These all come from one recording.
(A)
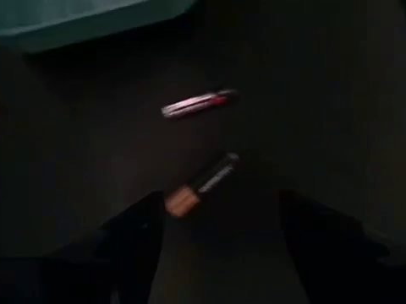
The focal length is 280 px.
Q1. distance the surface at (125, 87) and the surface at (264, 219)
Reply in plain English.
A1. ~124 millimetres

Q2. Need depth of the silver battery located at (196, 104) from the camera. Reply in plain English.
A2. The silver battery located at (196, 104) sits about 177 millimetres away.

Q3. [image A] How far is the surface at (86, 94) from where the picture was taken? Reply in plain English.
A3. Somewhere near 185 millimetres.

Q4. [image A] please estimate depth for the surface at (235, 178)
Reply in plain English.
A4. Depth: 175 millimetres.

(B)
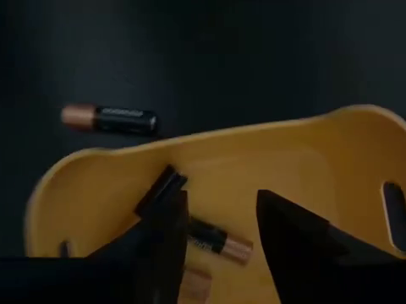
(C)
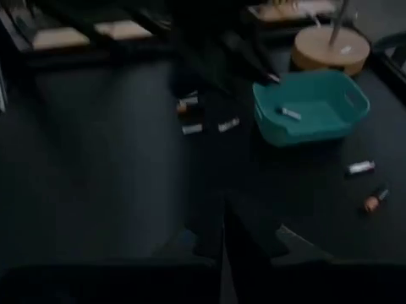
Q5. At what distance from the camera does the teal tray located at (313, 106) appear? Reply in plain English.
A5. I'd say 477 millimetres.

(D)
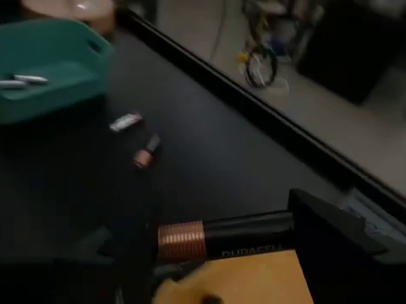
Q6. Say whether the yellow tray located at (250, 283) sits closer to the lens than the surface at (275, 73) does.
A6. yes

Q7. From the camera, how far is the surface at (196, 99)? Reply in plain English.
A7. Estimated at 387 millimetres.

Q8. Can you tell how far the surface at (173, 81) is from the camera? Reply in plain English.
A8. Maybe 406 millimetres.

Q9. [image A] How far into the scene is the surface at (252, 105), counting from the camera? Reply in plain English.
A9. Roughly 180 millimetres from the viewpoint.

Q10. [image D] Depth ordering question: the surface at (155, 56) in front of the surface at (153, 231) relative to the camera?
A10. no

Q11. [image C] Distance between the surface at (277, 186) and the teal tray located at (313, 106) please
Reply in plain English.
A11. Straight line: 179 millimetres.

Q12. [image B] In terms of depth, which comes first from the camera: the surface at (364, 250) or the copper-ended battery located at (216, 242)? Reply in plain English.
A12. The surface at (364, 250) is nearer the lens.

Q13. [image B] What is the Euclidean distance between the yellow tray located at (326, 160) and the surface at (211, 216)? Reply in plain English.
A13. About 71 millimetres.

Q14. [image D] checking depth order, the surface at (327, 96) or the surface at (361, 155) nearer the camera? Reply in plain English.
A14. The surface at (361, 155) is in front.

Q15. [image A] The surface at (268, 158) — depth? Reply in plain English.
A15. It's roughly 176 millimetres from the lens.

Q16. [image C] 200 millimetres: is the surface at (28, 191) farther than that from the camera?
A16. yes

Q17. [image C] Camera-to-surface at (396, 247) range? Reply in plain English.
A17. Looks like 328 millimetres.

